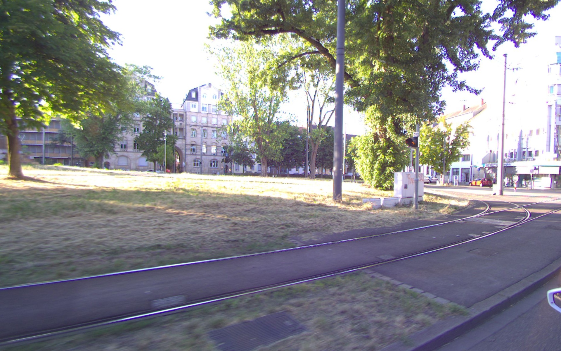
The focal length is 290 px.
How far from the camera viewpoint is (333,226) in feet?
24.2

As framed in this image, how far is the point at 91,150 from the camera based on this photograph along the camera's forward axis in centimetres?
4814

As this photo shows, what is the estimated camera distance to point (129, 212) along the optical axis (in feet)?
24.0

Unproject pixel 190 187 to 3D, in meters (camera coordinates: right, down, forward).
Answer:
(-3.87, 0.38, 12.11)

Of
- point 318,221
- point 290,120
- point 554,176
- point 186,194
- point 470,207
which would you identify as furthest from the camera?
point 554,176

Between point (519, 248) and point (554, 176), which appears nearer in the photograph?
point (519, 248)

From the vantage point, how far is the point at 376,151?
54.0ft

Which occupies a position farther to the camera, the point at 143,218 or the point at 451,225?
the point at 451,225

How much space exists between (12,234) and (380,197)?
11.0 m

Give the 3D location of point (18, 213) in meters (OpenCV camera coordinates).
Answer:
(-5.85, 0.77, 6.37)

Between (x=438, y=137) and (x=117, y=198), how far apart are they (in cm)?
5303

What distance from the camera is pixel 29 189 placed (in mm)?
10395

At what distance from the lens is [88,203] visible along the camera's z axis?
7629mm

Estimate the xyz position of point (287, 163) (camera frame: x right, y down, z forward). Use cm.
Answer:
(120, -320, 6524)

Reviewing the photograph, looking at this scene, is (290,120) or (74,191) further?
(290,120)

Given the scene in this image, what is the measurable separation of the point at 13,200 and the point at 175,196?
4.06 metres

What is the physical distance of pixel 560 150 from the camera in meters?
44.0

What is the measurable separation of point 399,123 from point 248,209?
10.8 m

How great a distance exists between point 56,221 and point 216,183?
7.54 metres

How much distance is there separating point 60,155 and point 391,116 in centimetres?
8741

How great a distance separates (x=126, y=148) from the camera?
245 feet

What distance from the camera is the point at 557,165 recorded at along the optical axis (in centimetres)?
4137

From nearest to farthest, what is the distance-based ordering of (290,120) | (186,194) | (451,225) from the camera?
(451,225) < (186,194) < (290,120)
